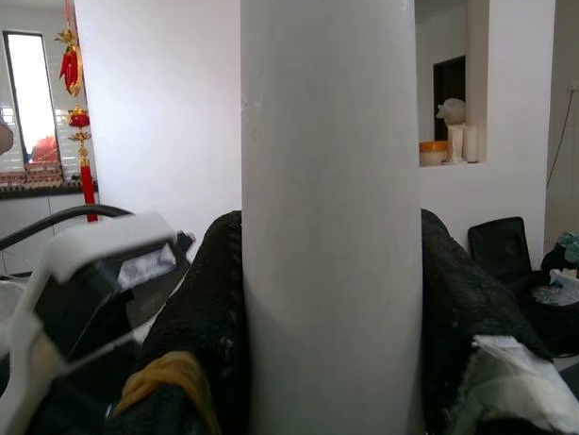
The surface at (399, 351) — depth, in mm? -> ~61 millimetres.
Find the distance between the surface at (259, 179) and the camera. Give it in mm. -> ~62 millimetres.
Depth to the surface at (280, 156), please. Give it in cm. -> ~6.0 centimetres.
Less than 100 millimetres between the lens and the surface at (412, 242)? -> Yep.
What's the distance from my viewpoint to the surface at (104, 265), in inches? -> ~4.5 inches.
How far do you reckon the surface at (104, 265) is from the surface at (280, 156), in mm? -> ~80 millimetres.
